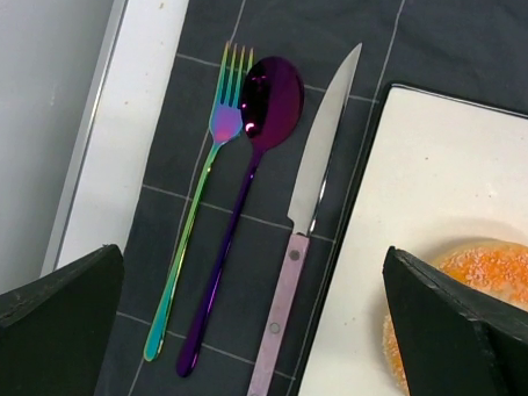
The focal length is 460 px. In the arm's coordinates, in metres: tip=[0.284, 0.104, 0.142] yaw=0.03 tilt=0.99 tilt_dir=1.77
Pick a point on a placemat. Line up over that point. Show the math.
Placemat: at (512, 15)
Where the gripper would land: (313, 251)
Gap right in the picture ≈ 0.115 m
Gap up in the picture ≈ 0.130 m
Picture right, in the arm's axes = (cos(yaw), sin(yaw)) = (cos(0.03), sin(0.03)) = (1.000, 0.030)
Picture up, in the arm's axes = (-sin(yaw), cos(yaw)) = (-0.030, 1.000)
Move = gap right · picture right + gap up · picture up = 0.115 · (1.000, 0.030) + 0.130 · (-0.030, 1.000) = (0.111, 0.133) m
Goal = tip + move = (0.284, 0.104) + (0.111, 0.133) = (0.395, 0.237) m
Distance to move = √(0.111² + 0.133²) = 0.173 m
Already lined up (within 0.02 m)? 0.173 ≥ 0.02, so no
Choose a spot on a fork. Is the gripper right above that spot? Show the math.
Fork: at (225, 124)
Where the gripper would land: (313, 251)
Gap right in the picture ≈ -0.055 m
Gap up in the picture ≈ 0.081 m
Picture right, in the arm's axes = (cos(yaw), sin(yaw)) = (cos(0.03), sin(0.03)) = (1.000, 0.030)
Picture up, in the arm's axes = (-sin(yaw), cos(yaw)) = (-0.030, 1.000)
Move = gap right · picture right + gap up · picture up = -0.055 · (1.000, 0.030) + 0.081 · (-0.030, 1.000) = (-0.057, 0.079) m
Goal = tip + move = (0.284, 0.104) + (-0.057, 0.079) = (0.227, 0.183) m
Distance to move = √((-0.057)² + 0.079²) = 0.097 m
Lined up (within 0.02 m)? 0.097 ≥ 0.02, so no
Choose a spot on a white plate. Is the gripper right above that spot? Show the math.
White plate: at (460, 171)
Where the gripper would land: (313, 251)
Gap right in the picture ≈ 0.083 m
Gap up in the picture ≈ 0.044 m
Picture right, in the arm's axes = (cos(yaw), sin(yaw)) = (cos(0.03), sin(0.03)) = (1.000, 0.030)
Picture up, in the arm's axes = (-sin(yaw), cos(yaw)) = (-0.030, 1.000)
Move = gap right · picture right + gap up · picture up = 0.083 · (1.000, 0.030) + 0.044 · (-0.030, 1.000) = (0.082, 0.046) m
Goal = tip + move = (0.284, 0.104) + (0.082, 0.046) = (0.366, 0.150) m
Distance to move = √(0.082² + 0.046²) = 0.094 m
Lined up (within 0.02 m)? 0.094 ≥ 0.02, so no
